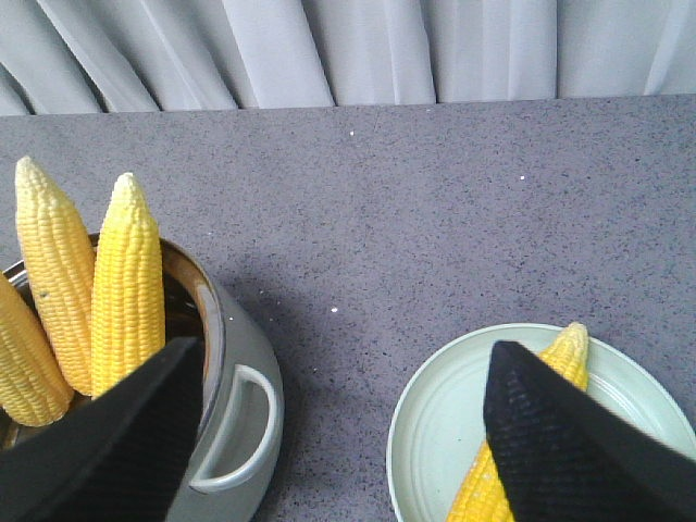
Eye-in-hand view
lateral correction for the green plate at pixel x=436, y=432: right
the corn at pixel x=128, y=293 left or right of hand: left
fingers to the corn at pixel x=128, y=293 forward along the gripper's pointing direction (centimetres): 21.8
